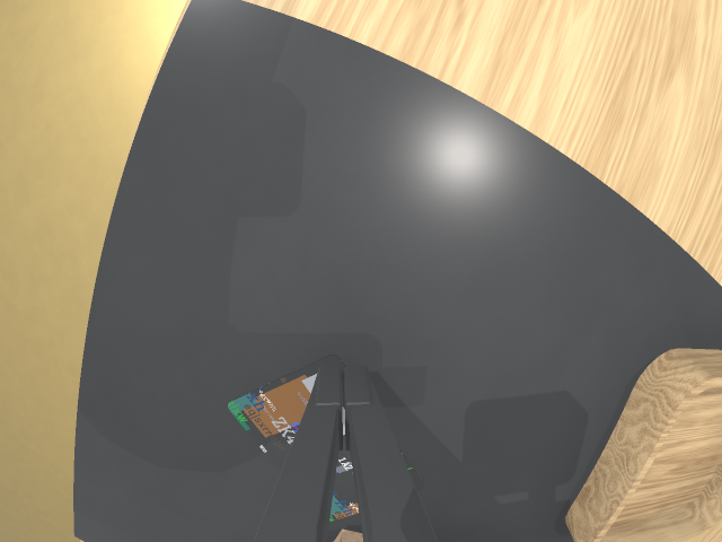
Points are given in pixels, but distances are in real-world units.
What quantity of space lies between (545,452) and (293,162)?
6.74 inches

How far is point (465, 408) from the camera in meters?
0.159

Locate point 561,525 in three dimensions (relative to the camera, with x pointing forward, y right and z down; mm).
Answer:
(187, 122, 150)

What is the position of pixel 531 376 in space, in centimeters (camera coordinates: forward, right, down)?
(15.5, 7.2, 4.4)

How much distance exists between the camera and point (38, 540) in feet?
4.553

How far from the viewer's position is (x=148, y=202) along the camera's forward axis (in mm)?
133

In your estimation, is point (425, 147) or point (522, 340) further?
point (522, 340)

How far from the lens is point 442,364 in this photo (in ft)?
0.500

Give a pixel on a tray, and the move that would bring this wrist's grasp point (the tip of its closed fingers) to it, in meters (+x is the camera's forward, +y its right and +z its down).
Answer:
(688, 449), offset (0.030, 0.209, 0.064)

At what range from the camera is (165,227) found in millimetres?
136

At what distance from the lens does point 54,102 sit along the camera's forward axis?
2.659ft

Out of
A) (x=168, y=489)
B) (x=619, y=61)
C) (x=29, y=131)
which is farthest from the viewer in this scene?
(x=29, y=131)

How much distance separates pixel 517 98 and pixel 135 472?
24.5 cm

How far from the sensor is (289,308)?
0.476 feet

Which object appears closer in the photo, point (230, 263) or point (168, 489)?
point (230, 263)

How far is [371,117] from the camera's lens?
0.127 meters

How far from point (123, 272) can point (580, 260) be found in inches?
7.05

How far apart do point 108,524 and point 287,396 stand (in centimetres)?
17.6
